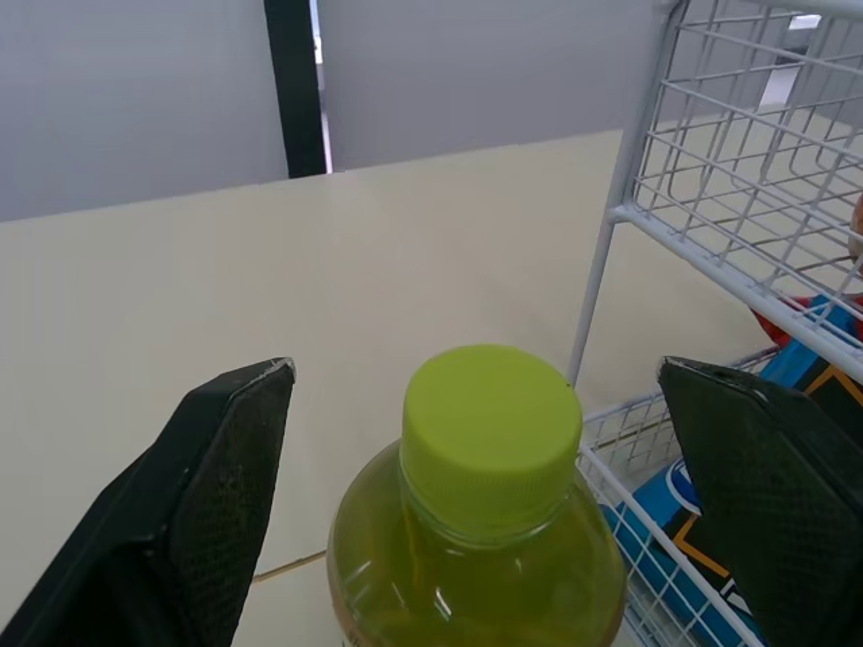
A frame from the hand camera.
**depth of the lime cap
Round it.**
0.08 metres

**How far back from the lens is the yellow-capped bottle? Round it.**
0.08 metres

